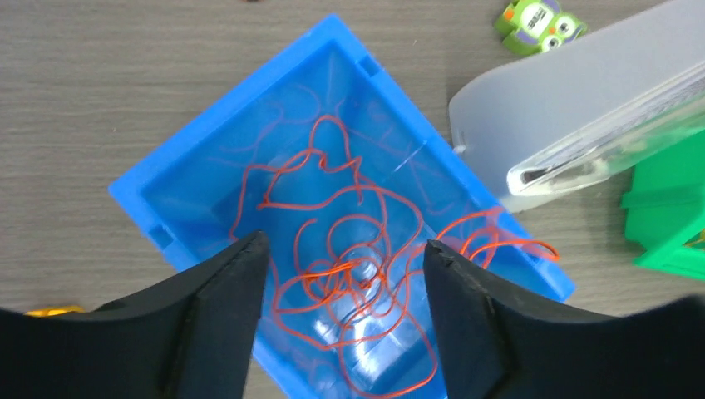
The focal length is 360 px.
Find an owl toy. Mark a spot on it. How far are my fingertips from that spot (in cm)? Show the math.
Where the fingertips would meet: pixel (344, 244), depth ≈ 14.9 cm
Owl toy: pixel (537, 28), depth ≈ 31.3 cm
Forward = object depth − fingertip depth = 31.3 − 14.9 = 16.4 cm
Right of the fingertips ≈ 16.6 cm
Down from the fingertips ≈ -17.0 cm
Straight-line distance = √(forward² + right² + down²) = √(16.4² + 16.6² + (-17.0)²) = 28.9 cm
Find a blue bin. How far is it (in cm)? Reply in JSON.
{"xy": [177, 193], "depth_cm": 21.2}
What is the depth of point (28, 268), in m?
0.27
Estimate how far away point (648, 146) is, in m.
0.20
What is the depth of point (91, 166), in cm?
28.4
